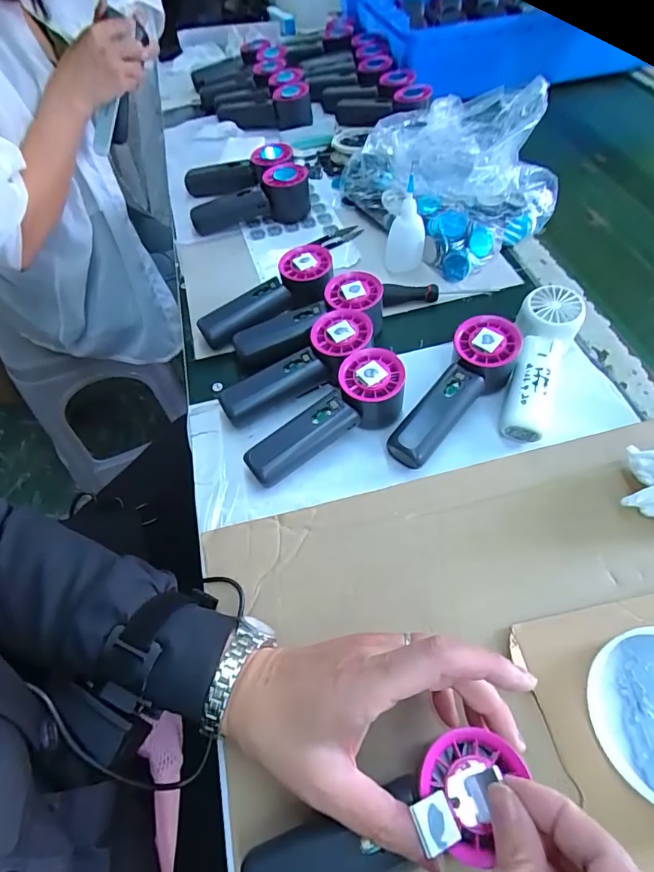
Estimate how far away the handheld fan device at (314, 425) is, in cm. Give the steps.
Opposite edges: (263, 487), (400, 360)
Physical size: about 16.4 cm
Size in pixels = sqrt((400 - 263)^2 + (487 - 360)^2) = 187 px
Focal length: about 460 px
Depth = focal length * physical size / size in pixels = 460 * 16.4 / 187 = 40.3 cm
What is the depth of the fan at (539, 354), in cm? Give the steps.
Opposite edges: (562, 285), (508, 438)
Physical size: about 14.8 cm
Size in pixels = sqrt((562 - 508)^2 + (438 - 285)^2) = 162 px
Depth = focal length * physical size / size in pixels = 460 * 14.8 / 162 = 42.0 cm
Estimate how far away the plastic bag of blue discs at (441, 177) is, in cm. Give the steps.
Opposite edges: (340, 184), (558, 184)
Physical size: about 27.0 cm
Size in pixels = 558 - 340 = 218 px
Depth = focal length * physical size / size in pixels = 460 * 27.0 / 218 = 57.0 cm
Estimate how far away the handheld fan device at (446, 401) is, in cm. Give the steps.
Opposite edges: (505, 317), (410, 468)
Physical size: about 16.0 cm
Size in pixels = sqrt((505 - 410)^2 + (468 - 317)^2) = 178 px
Depth = focal length * physical size / size in pixels = 460 * 16.0 / 178 = 41.3 cm
